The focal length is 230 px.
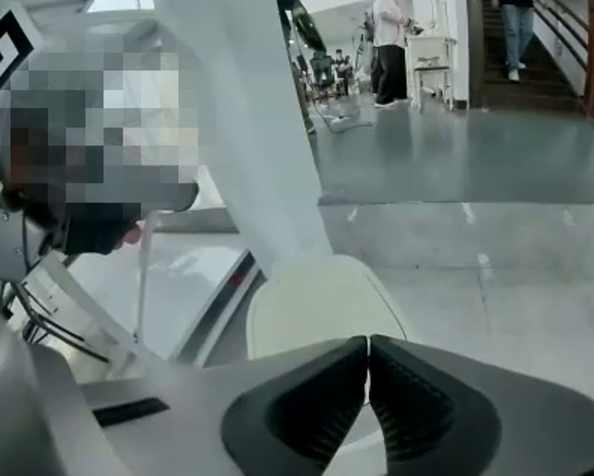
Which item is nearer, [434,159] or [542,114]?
[434,159]

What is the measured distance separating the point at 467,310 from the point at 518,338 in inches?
7.22

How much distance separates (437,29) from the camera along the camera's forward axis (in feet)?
5.55

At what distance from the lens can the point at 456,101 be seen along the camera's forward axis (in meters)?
1.52

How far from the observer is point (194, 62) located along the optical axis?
1.508ft

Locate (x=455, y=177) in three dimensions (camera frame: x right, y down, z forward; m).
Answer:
(0.561, -0.218, 0.649)

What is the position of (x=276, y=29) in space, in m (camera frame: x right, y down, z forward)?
(-0.102, -0.578, 0.506)

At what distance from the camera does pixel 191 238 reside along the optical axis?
1163mm

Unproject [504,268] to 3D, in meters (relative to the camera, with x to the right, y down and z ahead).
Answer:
(0.733, 0.129, 0.578)

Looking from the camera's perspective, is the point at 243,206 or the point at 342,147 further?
the point at 342,147

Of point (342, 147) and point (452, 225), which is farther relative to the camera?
point (342, 147)

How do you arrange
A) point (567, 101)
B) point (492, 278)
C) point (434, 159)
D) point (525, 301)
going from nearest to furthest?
point (525, 301) → point (492, 278) → point (434, 159) → point (567, 101)

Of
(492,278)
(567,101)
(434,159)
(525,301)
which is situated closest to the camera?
(525,301)

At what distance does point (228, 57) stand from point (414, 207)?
641 mm

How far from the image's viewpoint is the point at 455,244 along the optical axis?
2.038ft

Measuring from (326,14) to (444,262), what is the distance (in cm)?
602.6

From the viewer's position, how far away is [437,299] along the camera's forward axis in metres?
0.64

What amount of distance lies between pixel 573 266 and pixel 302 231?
1022 mm

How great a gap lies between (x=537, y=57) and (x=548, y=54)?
0.806 ft

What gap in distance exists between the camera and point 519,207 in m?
0.43

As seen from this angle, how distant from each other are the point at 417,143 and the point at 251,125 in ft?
3.04

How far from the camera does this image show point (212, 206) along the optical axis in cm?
103.8

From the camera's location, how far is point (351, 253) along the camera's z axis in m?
0.86
